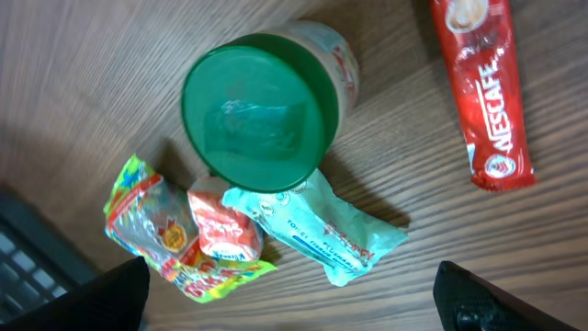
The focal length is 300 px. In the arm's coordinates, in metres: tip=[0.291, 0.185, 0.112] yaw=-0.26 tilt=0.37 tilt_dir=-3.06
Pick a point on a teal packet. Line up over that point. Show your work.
Teal packet: pixel (342, 237)
Spot straight below the gripper: (357, 124)
Error right in the image: about 0.003 m
Error up in the image: about -0.067 m
Image right, in the arm's axes = (cos(yaw), sin(yaw)) = (cos(-0.26), sin(-0.26)) = (0.966, -0.257)
Image up, in the arm's axes = (-sin(yaw), cos(yaw)) = (0.257, 0.966)
Move = error right * image right + error up * image up = 0.003 * (0.966, -0.257) + (-0.067) * (0.257, 0.966) = (-0.014, -0.065) m
Goal = tip + move = (0.291, 0.185) + (-0.014, -0.065) = (0.277, 0.120) m
Distance to move = sqrt((-0.014)^2 + (-0.065)^2) = 0.066 m
Lined up to begin with (within 0.02 m)? 0.066 >= 0.02, so no
